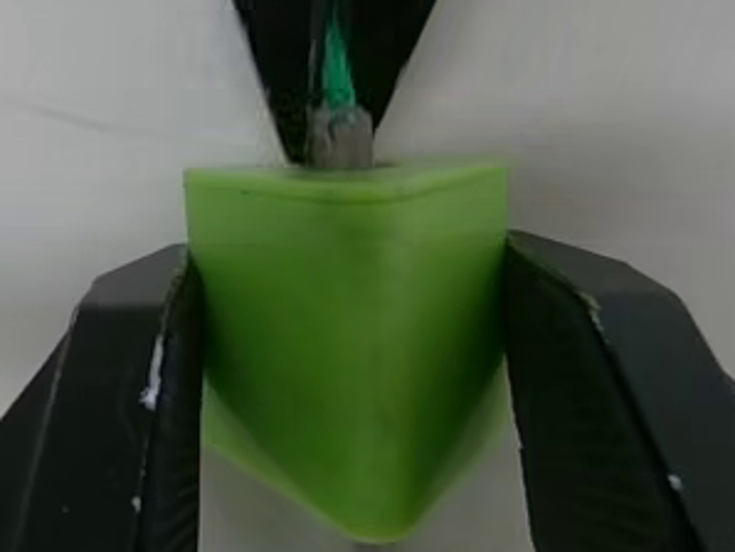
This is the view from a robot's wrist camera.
Query: From the camera, how far is point <196, 442> in cm?
Result: 8.4 cm.
Query: Tell me the distance between the camera and point <358, 264>. Report lengths in cm.
Result: 8.0 cm.
Query: point <65, 528> or point <351, 351> nearer to camera
Result: Point <65, 528>.
